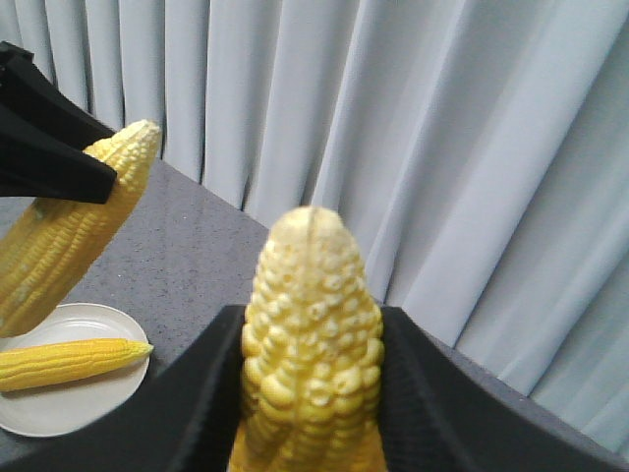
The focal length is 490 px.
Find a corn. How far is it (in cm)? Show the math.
Pixel: (313, 349)
Opposite edges: (242, 339), (379, 339)
Size in the image = 379 - 242 = 137 px
Physical size: about 3.0 cm
Depth = focal length * physical size / size in the image = 490 * 3.0 / 137 = 10.7 cm
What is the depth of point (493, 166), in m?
0.616
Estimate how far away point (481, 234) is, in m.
0.659
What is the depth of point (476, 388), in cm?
8.2
